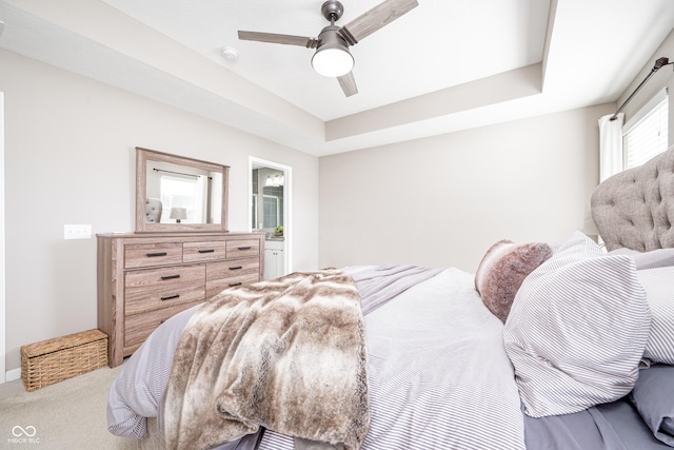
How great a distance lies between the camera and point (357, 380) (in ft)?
2.30

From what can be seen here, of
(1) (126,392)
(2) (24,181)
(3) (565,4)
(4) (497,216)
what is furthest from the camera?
(4) (497,216)

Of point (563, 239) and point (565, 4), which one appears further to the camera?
point (563, 239)

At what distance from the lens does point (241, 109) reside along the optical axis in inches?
116

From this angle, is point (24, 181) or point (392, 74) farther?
point (392, 74)

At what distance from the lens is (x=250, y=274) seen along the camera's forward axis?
3.22 metres

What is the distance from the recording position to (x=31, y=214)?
2.07 m

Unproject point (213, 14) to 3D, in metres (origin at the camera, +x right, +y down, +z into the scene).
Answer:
(-0.93, -1.59, 2.05)

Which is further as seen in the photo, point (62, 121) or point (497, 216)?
point (497, 216)

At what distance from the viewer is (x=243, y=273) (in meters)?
3.14

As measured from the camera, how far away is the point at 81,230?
2.31 metres

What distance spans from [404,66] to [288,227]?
2709mm

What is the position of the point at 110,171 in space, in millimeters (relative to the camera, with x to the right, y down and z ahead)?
(-2058, -487, 2475)

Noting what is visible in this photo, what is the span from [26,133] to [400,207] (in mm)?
3838

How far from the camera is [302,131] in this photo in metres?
3.62

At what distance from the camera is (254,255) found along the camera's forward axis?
10.7 feet

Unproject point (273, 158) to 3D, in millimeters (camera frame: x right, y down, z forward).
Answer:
(-943, -982, 4039)

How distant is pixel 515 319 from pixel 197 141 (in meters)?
3.38

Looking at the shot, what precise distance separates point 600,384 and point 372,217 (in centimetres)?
369

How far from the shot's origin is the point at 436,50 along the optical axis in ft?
8.00

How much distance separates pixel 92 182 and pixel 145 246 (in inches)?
29.5

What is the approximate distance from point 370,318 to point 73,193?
267cm

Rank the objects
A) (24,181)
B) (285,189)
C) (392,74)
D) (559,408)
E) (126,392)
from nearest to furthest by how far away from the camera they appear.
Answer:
(559,408)
(126,392)
(24,181)
(392,74)
(285,189)
